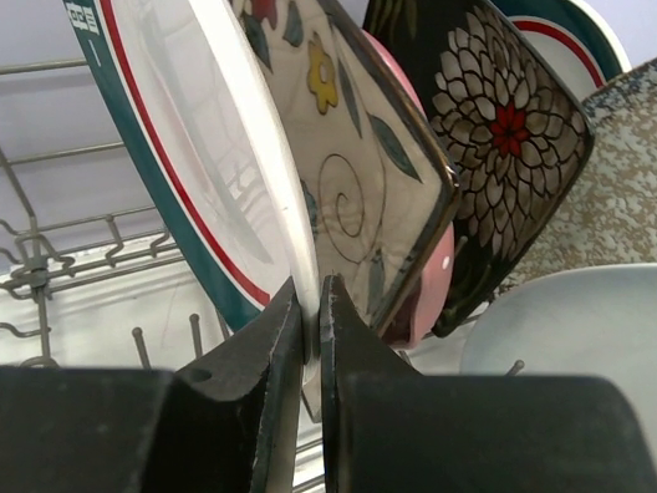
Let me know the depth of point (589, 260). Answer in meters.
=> 0.269 m.
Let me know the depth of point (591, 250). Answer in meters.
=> 0.266 m.
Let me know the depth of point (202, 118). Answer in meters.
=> 0.200 m.
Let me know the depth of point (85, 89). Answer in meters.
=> 0.302 m.
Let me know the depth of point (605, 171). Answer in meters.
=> 0.247 m.
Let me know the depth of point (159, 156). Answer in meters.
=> 0.250 m.
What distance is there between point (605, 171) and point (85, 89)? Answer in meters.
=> 0.306 m.
